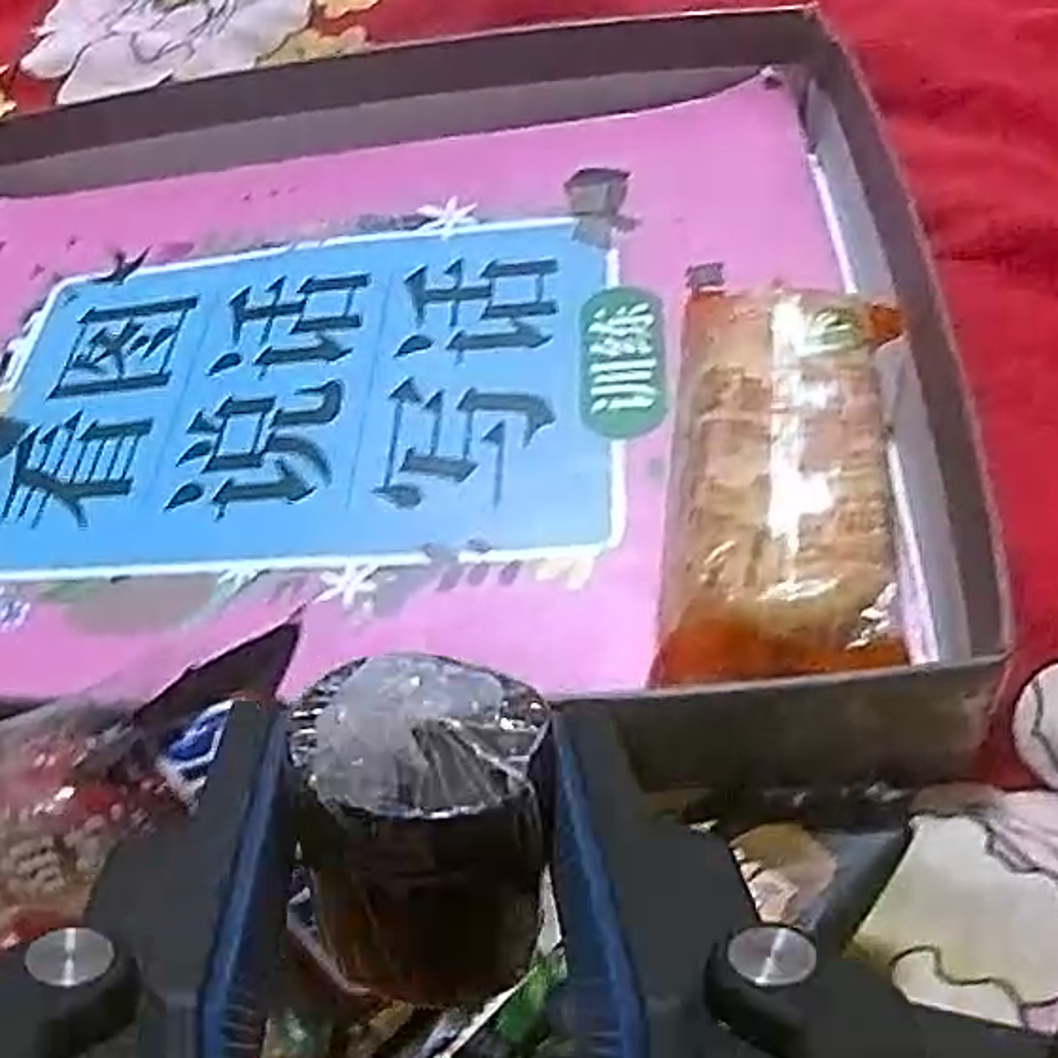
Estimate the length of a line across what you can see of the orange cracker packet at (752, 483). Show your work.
True span ≈ 4.1 cm
Opposite edges: (673, 487), (892, 478)
Apparent span = √((892 - 673)² + (487 - 478)²) = 219 px
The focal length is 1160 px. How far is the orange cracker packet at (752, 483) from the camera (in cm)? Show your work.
Distance from the camera = focal length × true span / apparent span = 1160 × 4.1 / 219 = 21.7 cm
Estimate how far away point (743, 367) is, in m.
0.222
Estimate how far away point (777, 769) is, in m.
0.183
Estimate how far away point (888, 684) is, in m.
0.167
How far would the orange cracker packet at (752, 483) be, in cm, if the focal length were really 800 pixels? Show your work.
Distance from the camera = focal length × true span / apparent span = 800 × 4.1 / 219 = 15.0 cm
